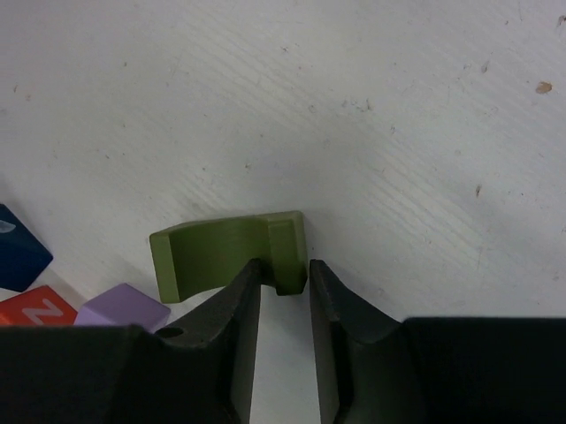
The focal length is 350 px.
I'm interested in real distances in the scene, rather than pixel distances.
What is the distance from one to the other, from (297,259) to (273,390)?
7.7cm

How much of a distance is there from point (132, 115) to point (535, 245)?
0.181m

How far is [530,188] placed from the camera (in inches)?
5.38

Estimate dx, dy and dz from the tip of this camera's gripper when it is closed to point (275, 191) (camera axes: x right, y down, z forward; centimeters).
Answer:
(-0.5, -2.9, 0.2)

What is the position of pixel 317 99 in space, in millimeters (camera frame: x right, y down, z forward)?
(11, -49, 143)

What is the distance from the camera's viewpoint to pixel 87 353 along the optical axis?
33 mm

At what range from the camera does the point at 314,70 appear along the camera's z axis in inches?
5.57

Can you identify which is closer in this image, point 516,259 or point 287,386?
point 516,259

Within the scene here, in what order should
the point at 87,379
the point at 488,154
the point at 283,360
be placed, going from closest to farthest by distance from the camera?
the point at 87,379 → the point at 488,154 → the point at 283,360

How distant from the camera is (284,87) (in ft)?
0.473

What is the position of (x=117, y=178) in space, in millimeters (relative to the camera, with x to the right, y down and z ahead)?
(-81, -18, 162)

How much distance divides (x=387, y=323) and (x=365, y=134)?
87mm

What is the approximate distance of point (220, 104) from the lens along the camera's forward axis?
0.149 meters

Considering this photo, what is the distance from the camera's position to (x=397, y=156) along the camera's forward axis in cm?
14.2

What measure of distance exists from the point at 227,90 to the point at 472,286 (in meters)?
0.133

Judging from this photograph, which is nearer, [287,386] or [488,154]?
[488,154]

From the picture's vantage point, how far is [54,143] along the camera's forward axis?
16.4 cm

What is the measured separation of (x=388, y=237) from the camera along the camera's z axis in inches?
5.82

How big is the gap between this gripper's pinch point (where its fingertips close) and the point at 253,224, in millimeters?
21

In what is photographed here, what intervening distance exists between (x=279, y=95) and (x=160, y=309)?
0.113 metres

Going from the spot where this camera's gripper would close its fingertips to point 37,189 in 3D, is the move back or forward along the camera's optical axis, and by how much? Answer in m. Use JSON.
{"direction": "forward", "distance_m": 0.019}

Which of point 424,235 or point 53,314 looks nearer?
point 424,235

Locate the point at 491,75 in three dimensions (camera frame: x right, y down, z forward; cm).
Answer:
(7.7, -5.5, 13.2)

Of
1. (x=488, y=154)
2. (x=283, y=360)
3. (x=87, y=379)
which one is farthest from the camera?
(x=283, y=360)

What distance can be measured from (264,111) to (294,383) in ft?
0.416

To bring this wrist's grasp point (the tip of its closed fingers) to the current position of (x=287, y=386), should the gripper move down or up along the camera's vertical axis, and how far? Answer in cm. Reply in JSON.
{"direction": "down", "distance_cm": 6.4}

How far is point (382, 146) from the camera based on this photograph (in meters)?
0.142
